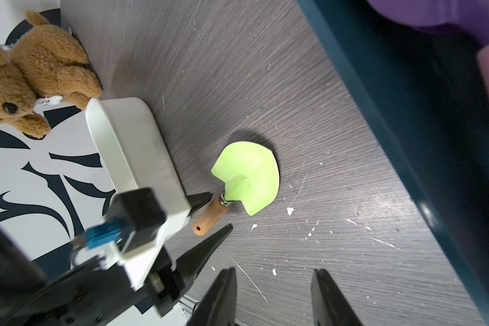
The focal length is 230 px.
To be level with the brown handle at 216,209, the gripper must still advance 6.4 in.
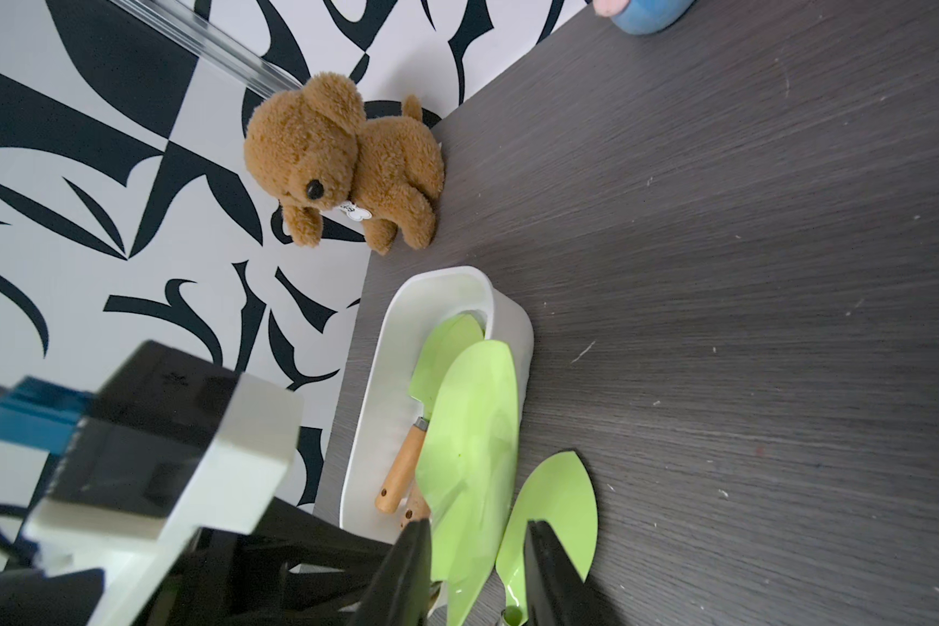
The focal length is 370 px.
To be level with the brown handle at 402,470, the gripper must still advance 7.5 in.
